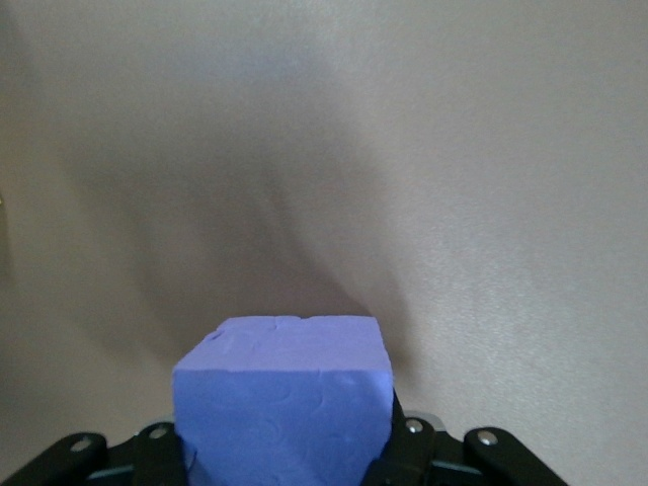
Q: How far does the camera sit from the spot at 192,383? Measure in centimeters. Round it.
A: 10 centimeters.
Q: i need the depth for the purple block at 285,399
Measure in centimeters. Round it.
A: 10 centimeters.
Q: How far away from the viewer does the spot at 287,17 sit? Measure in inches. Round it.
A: 6 inches.
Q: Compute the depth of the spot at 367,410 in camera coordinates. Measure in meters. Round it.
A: 0.10 meters.
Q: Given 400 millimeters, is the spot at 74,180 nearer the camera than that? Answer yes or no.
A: Yes.
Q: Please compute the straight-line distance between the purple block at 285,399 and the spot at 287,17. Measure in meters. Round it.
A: 0.14 meters.
